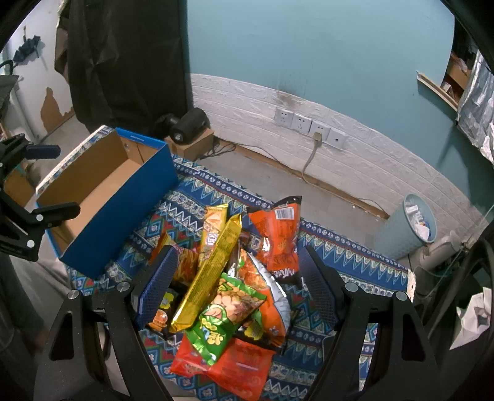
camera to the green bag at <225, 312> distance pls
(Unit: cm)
22.1 cm or so.

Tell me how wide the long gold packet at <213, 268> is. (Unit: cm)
I'd say 3.2 cm.

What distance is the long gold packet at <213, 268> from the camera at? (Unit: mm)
Roughly 273 mm.

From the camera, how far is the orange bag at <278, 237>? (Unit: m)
0.289 m or so.

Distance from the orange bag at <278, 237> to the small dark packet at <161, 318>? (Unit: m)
approx 0.227 m

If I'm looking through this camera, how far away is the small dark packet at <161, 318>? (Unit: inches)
Looks like 9.3 in.

